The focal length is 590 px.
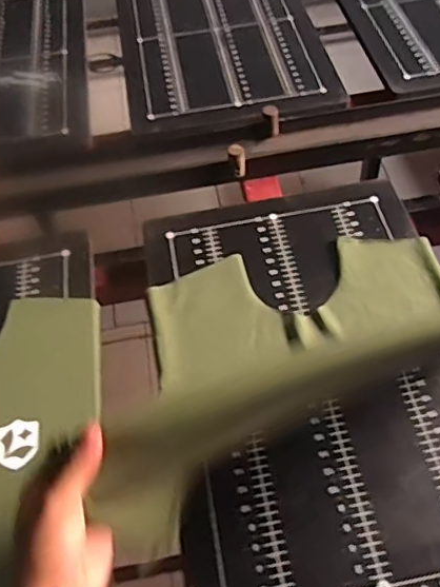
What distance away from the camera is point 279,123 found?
0.95 metres

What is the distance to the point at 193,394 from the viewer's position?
2.403 feet

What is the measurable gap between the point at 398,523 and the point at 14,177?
2.497ft

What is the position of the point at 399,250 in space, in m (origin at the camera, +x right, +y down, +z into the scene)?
(0.252, -0.063, 0.818)

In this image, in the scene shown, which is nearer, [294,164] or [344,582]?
[344,582]

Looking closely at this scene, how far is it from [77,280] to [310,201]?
363mm

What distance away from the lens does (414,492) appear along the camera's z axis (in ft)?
2.16

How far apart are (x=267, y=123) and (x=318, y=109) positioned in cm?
12.3

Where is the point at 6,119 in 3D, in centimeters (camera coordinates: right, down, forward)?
(-38.0, -31.3, 103.2)

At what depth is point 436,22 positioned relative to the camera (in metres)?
1.10

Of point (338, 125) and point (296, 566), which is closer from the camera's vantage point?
point (296, 566)

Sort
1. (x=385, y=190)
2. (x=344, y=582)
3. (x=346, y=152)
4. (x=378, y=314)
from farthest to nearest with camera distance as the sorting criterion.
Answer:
(x=346, y=152), (x=385, y=190), (x=378, y=314), (x=344, y=582)

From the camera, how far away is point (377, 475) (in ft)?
2.21

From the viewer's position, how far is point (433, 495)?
2.140ft

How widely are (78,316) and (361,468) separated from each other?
0.41 meters

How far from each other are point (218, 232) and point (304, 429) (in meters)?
0.31

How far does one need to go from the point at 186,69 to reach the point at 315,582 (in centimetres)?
86.1

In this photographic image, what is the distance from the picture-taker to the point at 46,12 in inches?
47.62

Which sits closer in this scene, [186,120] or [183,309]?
[183,309]

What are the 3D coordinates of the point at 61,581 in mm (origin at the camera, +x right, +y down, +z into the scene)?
(-105, 188, 413)

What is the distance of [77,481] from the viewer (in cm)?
43.1

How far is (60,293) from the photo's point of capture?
0.84 meters

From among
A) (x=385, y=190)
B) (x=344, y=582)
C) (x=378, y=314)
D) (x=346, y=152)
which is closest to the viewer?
(x=344, y=582)
